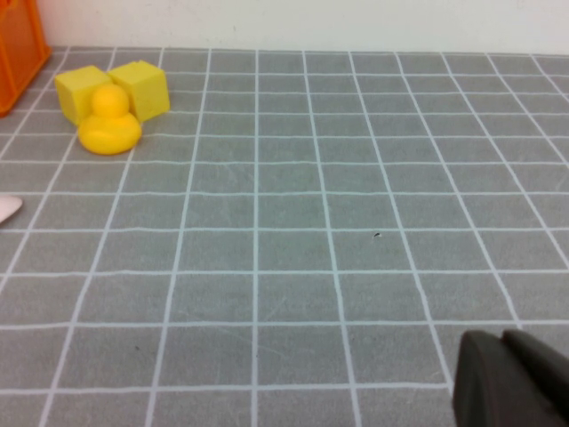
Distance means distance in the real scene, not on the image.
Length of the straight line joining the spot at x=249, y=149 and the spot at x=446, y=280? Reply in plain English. ~7.3 inches
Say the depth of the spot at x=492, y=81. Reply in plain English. The spot at x=492, y=81 sits about 21.6 inches away.
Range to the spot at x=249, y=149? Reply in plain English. Close to 17.0 inches.
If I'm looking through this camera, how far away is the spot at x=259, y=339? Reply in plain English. It's 11.6 inches away.
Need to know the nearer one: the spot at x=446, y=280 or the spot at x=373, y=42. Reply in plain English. The spot at x=446, y=280, it seems.
